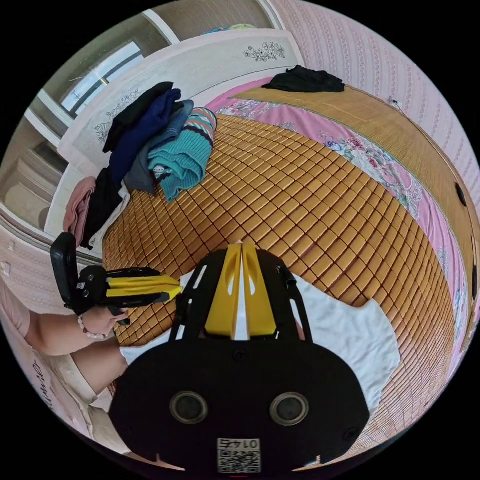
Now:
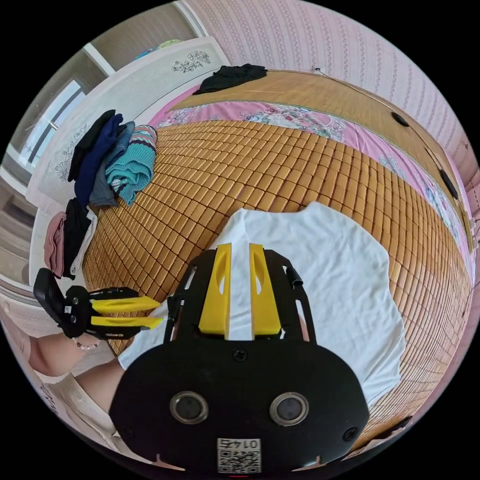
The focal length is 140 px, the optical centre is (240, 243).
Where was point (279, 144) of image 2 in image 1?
[361, 200]
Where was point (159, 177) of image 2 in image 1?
[211, 181]
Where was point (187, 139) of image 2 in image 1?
[253, 143]
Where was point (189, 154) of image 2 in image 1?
[254, 167]
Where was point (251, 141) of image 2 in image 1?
[330, 180]
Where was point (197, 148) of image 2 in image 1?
[265, 162]
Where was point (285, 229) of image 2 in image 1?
[336, 315]
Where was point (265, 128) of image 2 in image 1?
[348, 168]
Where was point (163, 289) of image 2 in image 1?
hidden
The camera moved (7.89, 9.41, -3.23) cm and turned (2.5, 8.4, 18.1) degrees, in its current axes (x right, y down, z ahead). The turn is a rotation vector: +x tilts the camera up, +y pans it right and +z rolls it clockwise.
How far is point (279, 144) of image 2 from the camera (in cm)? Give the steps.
Match in image 1: (361, 200)
Lens distortion: too large to triangulate
Depth ≈ 28.3 cm
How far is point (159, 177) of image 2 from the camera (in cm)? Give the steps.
Match in image 1: (211, 181)
Lens distortion: too large to triangulate
Depth ≈ 34.7 cm
